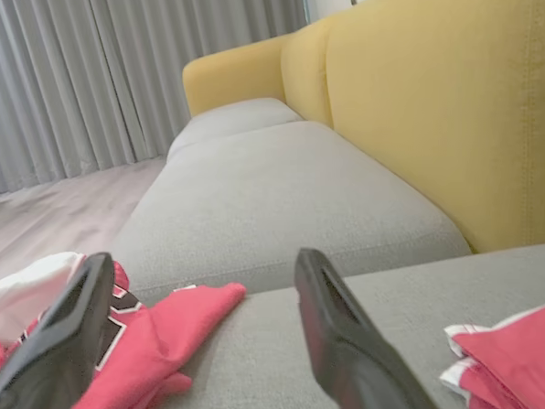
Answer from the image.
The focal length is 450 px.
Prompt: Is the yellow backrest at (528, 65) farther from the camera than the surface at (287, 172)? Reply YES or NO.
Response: NO

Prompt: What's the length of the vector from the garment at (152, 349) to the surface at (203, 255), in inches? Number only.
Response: 13.2

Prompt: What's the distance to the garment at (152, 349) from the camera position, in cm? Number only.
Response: 29.1

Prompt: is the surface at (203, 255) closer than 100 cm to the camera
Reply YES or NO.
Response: YES

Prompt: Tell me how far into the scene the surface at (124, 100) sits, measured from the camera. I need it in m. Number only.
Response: 3.542

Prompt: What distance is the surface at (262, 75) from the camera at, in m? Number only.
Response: 2.723

